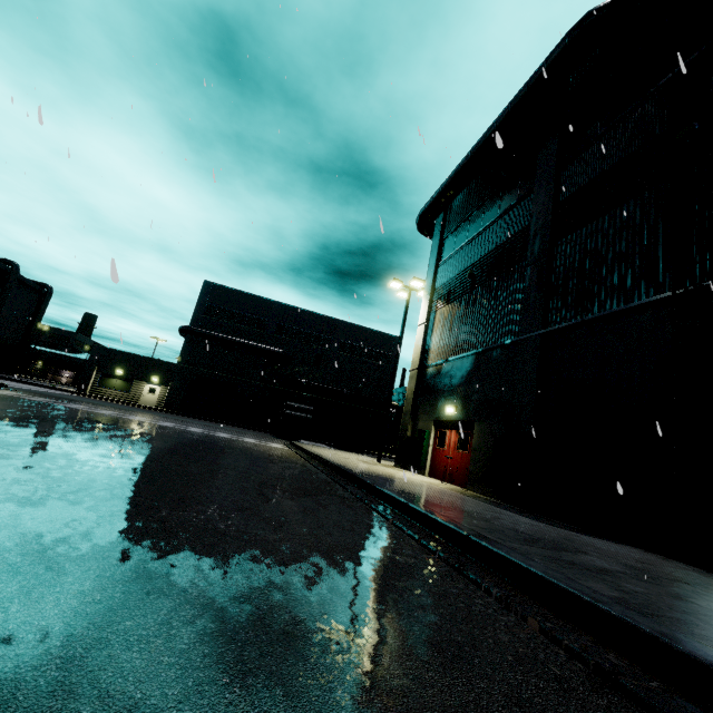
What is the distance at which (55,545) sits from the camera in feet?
8.07

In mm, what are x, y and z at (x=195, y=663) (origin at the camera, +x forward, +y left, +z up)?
(1606, 725, -1383)

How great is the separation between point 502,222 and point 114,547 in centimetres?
1546

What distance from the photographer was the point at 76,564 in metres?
2.26

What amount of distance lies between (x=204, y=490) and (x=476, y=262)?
46.2 feet

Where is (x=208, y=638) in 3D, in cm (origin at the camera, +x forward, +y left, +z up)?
(180, 74, -143)

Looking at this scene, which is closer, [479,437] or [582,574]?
[582,574]

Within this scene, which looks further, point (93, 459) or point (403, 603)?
point (93, 459)

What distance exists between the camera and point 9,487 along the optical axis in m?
3.46

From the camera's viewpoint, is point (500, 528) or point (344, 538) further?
point (500, 528)

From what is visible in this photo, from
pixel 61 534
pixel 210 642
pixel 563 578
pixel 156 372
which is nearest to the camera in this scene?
pixel 210 642

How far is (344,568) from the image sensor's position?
316 cm

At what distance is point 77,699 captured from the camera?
1300 mm

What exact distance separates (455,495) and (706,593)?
5.60 m

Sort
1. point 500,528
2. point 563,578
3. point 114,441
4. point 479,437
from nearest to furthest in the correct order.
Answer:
point 563,578 < point 500,528 < point 114,441 < point 479,437

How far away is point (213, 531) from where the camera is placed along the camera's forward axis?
11.2 feet

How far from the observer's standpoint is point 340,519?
502 centimetres

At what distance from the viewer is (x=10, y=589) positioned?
73.2 inches

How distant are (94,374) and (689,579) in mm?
44220

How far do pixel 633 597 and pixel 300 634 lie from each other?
3.05m

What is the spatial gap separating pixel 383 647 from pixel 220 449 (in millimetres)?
10155

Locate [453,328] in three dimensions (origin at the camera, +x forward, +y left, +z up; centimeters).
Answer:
(1584, -433, 126)

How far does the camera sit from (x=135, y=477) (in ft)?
16.3
